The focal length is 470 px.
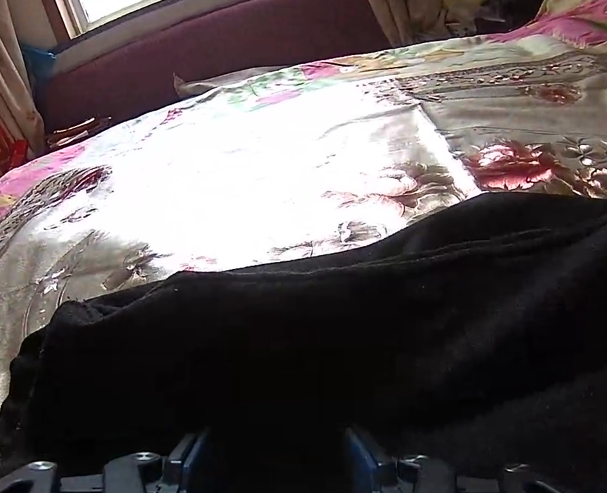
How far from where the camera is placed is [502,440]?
13.5 centimetres

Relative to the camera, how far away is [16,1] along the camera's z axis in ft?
5.920

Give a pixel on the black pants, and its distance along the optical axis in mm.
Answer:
[399,329], 163 mm

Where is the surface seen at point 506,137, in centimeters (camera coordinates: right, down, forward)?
(20.3, -11.6, 44.0)

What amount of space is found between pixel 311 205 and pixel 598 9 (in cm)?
95.5

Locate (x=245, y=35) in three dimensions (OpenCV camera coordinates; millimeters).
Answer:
(-240, -942, 1938)

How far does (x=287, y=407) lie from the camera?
153mm

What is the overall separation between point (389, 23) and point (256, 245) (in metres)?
1.935

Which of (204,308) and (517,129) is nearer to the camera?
(204,308)

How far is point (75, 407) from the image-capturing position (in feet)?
0.528

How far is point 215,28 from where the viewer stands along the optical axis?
6.307 feet

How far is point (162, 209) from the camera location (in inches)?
17.54

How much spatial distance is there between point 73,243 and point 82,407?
0.932 ft

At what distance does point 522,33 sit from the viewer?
1.047 metres

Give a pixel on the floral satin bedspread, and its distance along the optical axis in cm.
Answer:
[273,163], 50.3 cm

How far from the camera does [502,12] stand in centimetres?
139.8

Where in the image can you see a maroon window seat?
(209, 43)

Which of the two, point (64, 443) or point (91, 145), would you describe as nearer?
point (64, 443)

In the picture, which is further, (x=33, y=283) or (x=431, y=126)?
(x=431, y=126)

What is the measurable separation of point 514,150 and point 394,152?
11.7 cm
